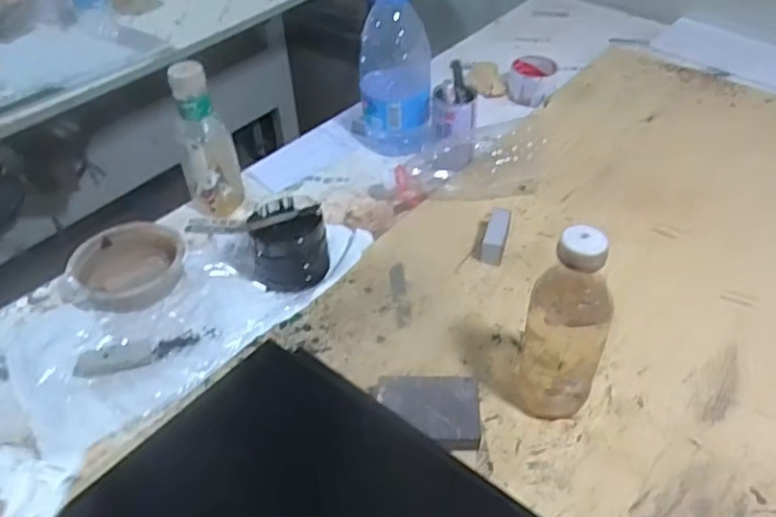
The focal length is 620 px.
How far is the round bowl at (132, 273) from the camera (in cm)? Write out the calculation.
Opposite edges: (64, 271), (184, 271)
Physical size ~ 14.2 cm
Apparent size = 184 - 64 = 120 px
Distance = focal length * physical size / apparent size = 620 * 14.2 / 120 = 73.4 cm
